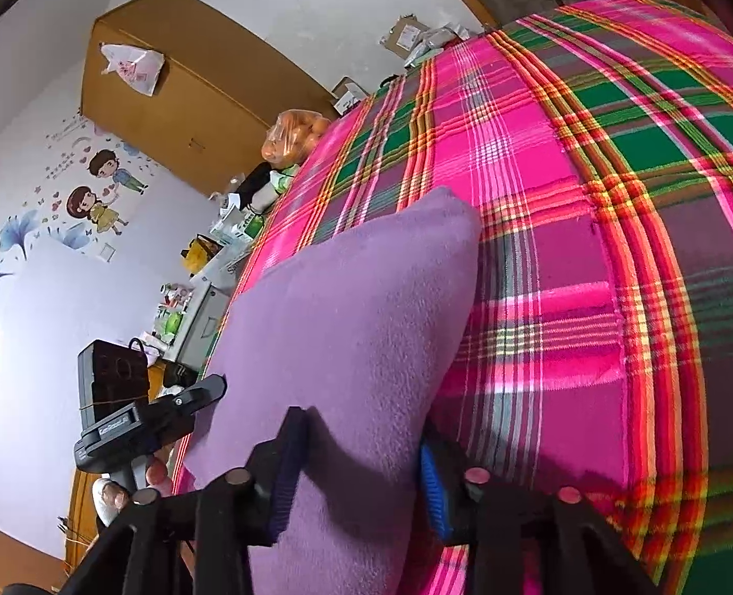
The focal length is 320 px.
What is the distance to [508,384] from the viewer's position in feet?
0.358

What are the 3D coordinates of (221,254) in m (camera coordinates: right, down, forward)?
(-0.690, -0.219, 1.426)

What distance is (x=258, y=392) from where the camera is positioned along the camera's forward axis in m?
0.163

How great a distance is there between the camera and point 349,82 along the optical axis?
1.451m

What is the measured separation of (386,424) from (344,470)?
0.074ft

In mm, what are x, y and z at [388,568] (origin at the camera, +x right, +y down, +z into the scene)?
(8, 92, 81)

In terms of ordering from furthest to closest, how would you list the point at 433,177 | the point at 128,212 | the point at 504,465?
1. the point at 128,212
2. the point at 433,177
3. the point at 504,465

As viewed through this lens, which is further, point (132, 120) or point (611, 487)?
point (132, 120)

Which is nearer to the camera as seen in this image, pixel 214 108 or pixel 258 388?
pixel 258 388

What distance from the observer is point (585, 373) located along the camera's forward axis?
0.090 metres

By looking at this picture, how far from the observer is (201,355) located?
4.105 ft

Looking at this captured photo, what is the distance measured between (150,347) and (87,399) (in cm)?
139.0

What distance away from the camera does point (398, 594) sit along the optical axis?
0.273 ft

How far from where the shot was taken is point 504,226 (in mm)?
152

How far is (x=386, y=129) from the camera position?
360 mm

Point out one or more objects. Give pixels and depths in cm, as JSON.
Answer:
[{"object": "wooden wardrobe", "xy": [194, 92], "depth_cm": 107.9}]

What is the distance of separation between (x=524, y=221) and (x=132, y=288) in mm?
1858

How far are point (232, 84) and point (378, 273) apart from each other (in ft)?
4.959
